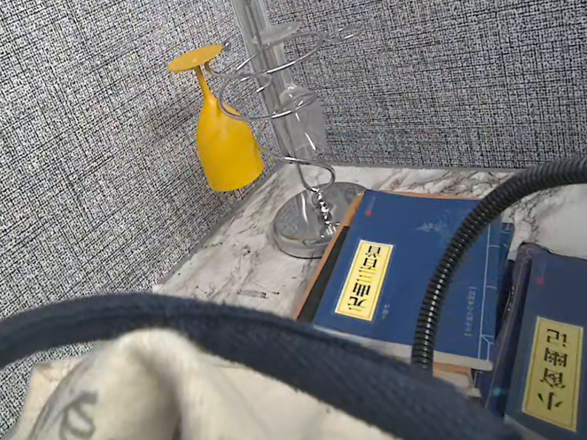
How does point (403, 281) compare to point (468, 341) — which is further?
point (403, 281)

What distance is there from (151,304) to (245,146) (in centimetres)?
54.9

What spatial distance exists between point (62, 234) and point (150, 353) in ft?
1.98

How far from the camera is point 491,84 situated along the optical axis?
2.341ft

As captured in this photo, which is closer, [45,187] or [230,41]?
[45,187]

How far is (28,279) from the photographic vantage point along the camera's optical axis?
58.8cm

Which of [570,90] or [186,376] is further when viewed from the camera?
[570,90]

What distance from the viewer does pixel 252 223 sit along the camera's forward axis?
77.0cm

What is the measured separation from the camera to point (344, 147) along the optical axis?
2.959ft

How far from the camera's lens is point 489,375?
0.44m

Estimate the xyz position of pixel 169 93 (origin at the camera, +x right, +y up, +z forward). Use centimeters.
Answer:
(-19.7, 18.7, 74.9)

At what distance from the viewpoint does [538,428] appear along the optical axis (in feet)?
1.28

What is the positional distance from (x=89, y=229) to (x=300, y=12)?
0.47 metres

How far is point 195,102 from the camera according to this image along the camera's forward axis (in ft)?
2.61

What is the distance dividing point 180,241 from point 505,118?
496mm

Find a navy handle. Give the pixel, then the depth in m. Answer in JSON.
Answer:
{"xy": [164, 313], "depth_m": 0.096}

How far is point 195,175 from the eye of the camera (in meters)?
0.81

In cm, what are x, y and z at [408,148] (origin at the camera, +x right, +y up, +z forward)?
(17.6, 11.2, 83.6)
